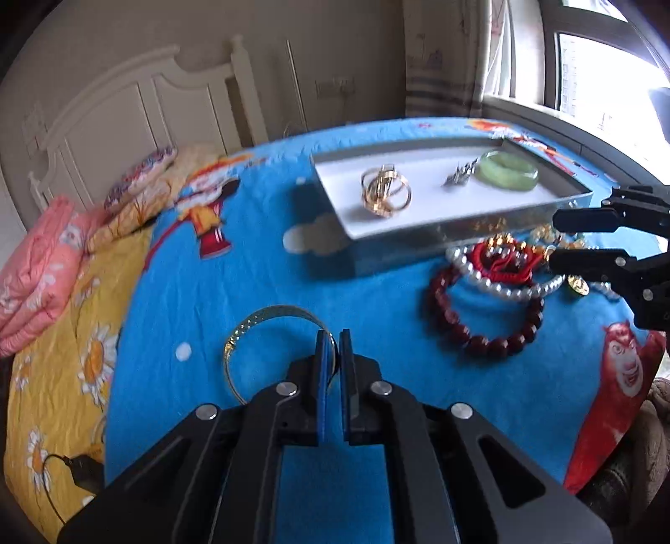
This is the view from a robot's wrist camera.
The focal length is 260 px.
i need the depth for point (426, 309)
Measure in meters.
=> 0.144 m
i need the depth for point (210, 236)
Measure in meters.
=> 0.234 m
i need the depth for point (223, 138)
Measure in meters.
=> 0.958 m
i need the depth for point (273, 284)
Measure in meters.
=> 0.175 m
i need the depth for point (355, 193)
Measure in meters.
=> 0.243 m
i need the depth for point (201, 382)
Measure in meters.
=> 0.127 m
